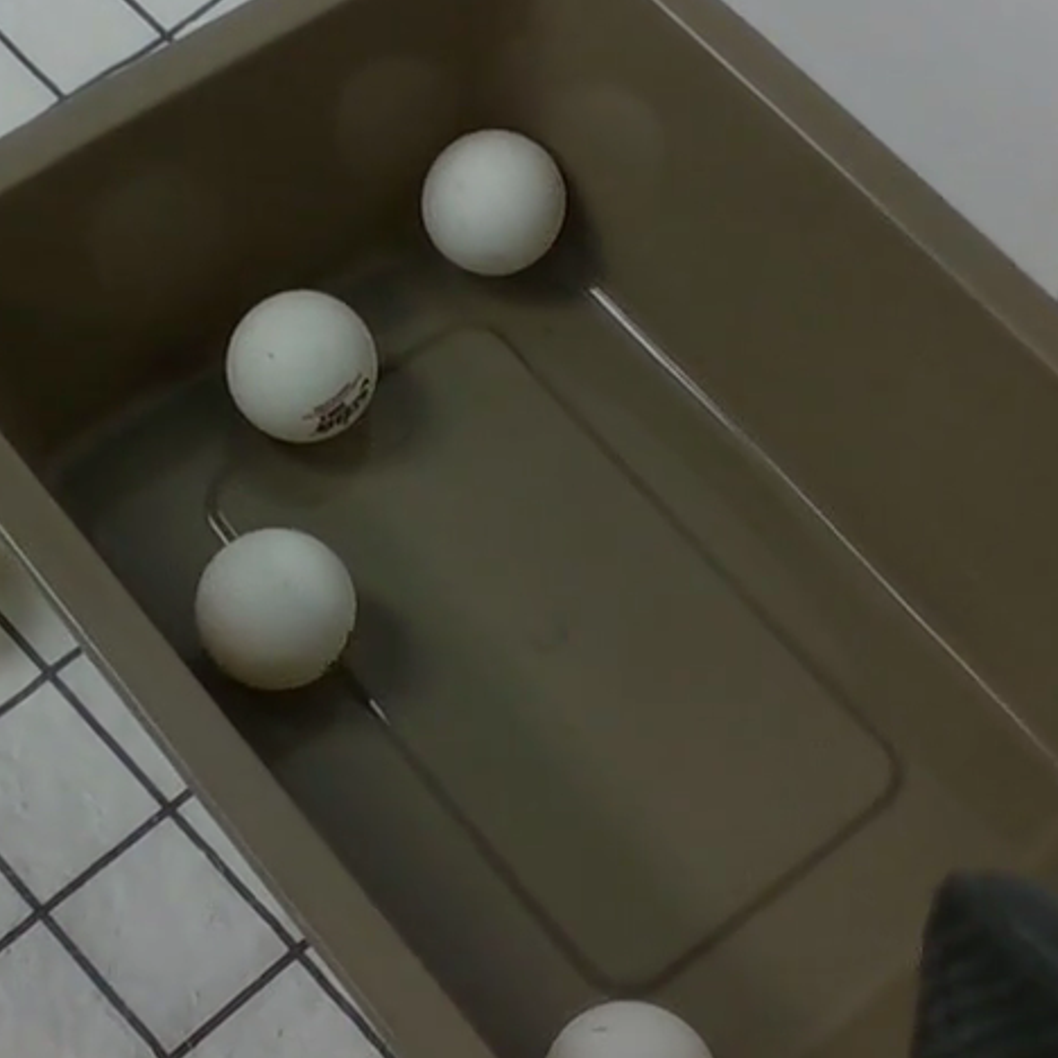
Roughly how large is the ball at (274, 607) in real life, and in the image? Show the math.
Physical span: about 4.1 cm
Edges: (238, 681), (310, 535)
Span in the image = sqrt((310 - 238)^2 + (681 - 535)^2) = 163 px
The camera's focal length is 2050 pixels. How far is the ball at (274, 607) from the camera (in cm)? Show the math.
Distance from the camera = focal length * physical span / span in the image = 2050 * 4.1 / 163 = 51.6 cm
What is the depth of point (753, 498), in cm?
56.2
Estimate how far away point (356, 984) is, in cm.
39.5
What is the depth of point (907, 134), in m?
0.505
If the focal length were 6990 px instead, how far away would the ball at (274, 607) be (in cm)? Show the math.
Distance from the camera = focal length * physical span / span in the image = 6990 * 4.1 / 163 = 175.8 cm
